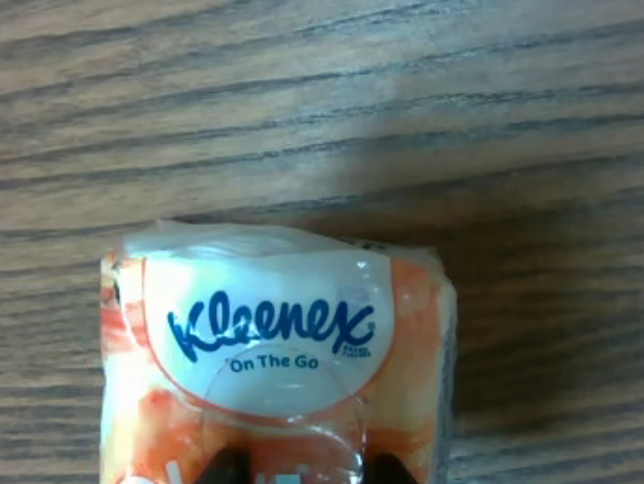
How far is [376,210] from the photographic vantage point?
108 mm

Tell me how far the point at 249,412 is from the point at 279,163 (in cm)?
4.5

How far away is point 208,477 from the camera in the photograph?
0.08 metres

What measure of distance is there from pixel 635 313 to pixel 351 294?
52 mm

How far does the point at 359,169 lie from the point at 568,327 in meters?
0.05

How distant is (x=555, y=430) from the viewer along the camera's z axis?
0.11 meters

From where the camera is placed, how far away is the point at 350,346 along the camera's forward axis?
8.8 centimetres

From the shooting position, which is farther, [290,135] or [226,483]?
[290,135]

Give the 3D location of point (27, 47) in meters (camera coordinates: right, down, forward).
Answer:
(-0.056, -0.037, 0.114)

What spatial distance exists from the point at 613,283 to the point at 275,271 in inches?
2.31

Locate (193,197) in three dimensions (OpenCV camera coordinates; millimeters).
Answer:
(-24, -8, 113)

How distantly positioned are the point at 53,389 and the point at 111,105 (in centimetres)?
5.9

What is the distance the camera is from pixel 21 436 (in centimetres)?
12.6

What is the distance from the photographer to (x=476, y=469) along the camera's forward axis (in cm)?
11.1

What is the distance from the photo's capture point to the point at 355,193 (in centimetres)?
10.8

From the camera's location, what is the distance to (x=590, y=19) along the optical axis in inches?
3.90

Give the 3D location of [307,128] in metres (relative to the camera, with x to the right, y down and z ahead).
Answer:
(-0.003, -0.020, 0.108)

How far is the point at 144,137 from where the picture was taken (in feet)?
0.37

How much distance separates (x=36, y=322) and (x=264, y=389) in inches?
2.35

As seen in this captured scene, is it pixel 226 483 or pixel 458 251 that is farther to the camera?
pixel 458 251
